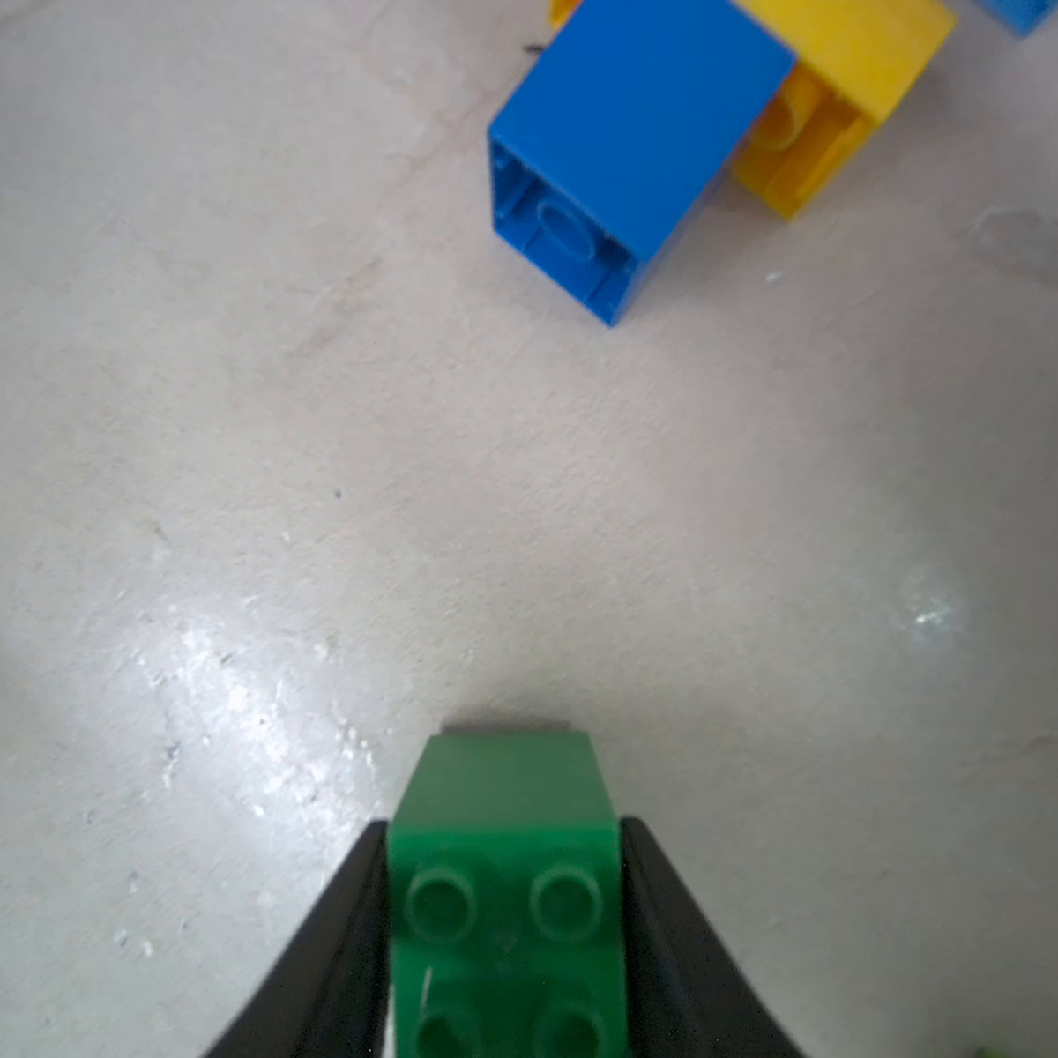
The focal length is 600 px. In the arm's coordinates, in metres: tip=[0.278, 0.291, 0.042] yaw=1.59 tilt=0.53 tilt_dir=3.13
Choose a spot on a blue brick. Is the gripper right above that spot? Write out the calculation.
Blue brick: at (629, 138)
Spot straight below the gripper: (508, 863)
Error right in the image ≈ 0.019 m
Error up in the image ≈ 0.107 m
Image right, in the arm's axes = (cos(yaw), sin(yaw)) = (cos(1.59), sin(1.59)) = (-0.019, 1.000)
Image up, in the arm's axes = (-sin(yaw), cos(yaw)) = (-1.000, -0.019)
Move = error right × image right + error up × image up = 0.019 × (-0.019, 1.000) + 0.107 × (-1.000, -0.019) = (-0.107, 0.017) m
Goal = tip + move = (0.278, 0.291) + (-0.107, 0.017) = (0.171, 0.308) m
Length of the move = √((-0.107)² + 0.017²) = 0.108 m
Lined up (within 0.02 m)? 0.108 ≥ 0.02, so no
